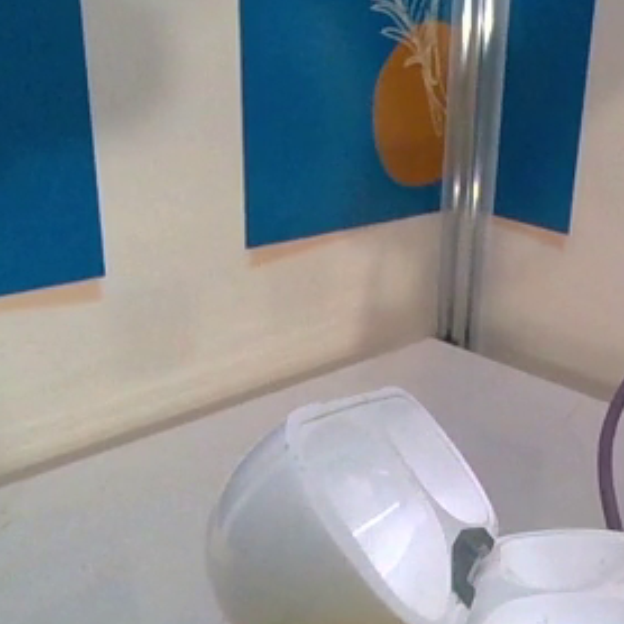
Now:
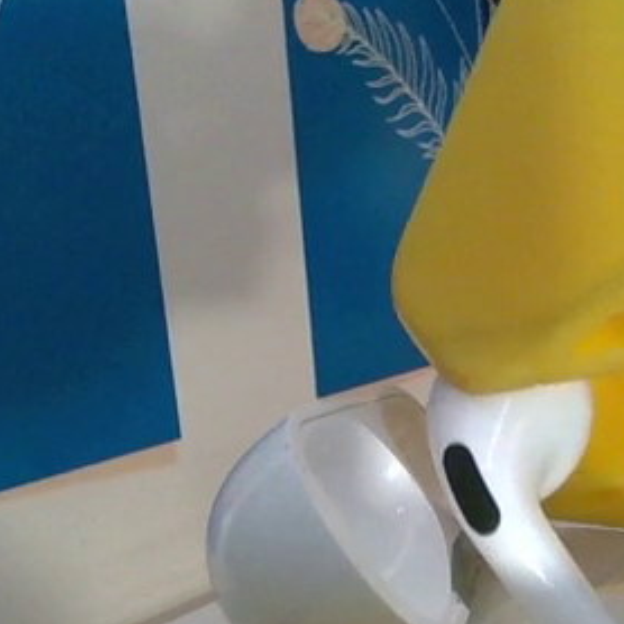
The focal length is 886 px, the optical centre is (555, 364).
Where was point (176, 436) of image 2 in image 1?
[99, 274]
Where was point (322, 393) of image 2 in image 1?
[251, 244]
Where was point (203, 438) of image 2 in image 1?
[128, 279]
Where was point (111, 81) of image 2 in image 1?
out of view
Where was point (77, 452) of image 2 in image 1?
out of view
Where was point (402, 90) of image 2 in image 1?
out of view
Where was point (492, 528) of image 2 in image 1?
moved
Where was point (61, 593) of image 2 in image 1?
out of view
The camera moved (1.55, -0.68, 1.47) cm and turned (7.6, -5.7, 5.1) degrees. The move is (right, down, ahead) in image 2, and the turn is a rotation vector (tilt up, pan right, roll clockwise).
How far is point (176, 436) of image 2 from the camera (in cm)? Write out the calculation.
Same point in image 1: (99, 274)
Lens distortion: small
Without the rotation = (99, 274) rotated by (-7.6, 5.7, -5.1) degrees = (205, 428)
Disparity in x = 205 - 176 = 29 px
Pixels from centre = 205 - 555 = -350 px
Depth = (focal length * move right - pixels from centre * move ahead) / disparity = (886 * 1.55 - (-350) * 1.47) / 29 = (1373.3 - (-514.5)) / 29 = 1887.8 / 29 = 65.1 cm
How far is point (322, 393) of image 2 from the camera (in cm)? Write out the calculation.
Same point in image 1: (251, 244)
Lens distortion: small
Without the rotation = (251, 244) rotated by (-7.6, 5.7, -5.1) degrees = (344, 387)
Disparity in x = 344 - 322 = 22 px
Pixels from centre = 344 - 555 = -211 px
Depth = (focal length * move right - pixels from centre * move ahead) / disparity = (886 * 1.55 - (-211) * 1.47) / 22 = (1373.3 - (-310.17)) / 22 = 1683.47 / 22 = 76.5 cm
